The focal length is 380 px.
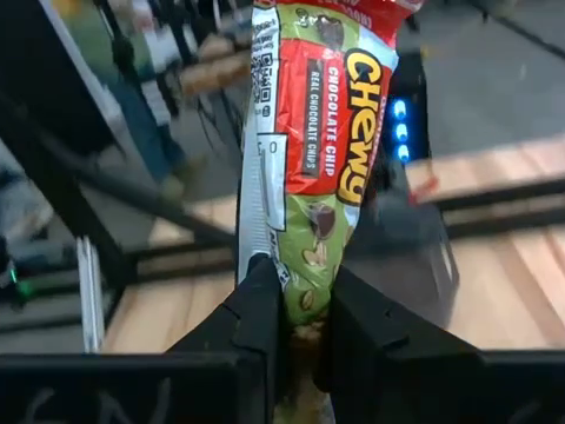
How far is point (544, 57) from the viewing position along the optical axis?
2.615 metres

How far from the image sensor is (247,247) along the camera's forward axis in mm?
103

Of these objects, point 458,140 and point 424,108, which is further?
point 458,140

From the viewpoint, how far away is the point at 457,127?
2.225 meters

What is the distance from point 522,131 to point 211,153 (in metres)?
1.844

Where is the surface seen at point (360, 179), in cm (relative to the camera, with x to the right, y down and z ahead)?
(1.7, -0.7, 8.3)

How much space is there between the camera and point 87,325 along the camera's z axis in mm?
507

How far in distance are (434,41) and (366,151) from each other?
3.821m

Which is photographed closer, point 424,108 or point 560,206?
point 560,206

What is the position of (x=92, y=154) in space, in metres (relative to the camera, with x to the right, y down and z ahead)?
(-1.628, -0.489, 3.194)

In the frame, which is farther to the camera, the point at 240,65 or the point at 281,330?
the point at 240,65

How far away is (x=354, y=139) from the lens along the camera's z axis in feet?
0.266

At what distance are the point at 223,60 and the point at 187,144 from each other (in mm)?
1412

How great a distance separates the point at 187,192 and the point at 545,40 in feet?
9.042

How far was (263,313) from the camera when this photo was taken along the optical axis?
0.070m

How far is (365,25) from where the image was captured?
78 millimetres

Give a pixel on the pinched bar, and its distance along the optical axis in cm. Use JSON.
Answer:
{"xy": [317, 154], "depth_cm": 8.0}

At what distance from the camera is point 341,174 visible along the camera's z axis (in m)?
0.082
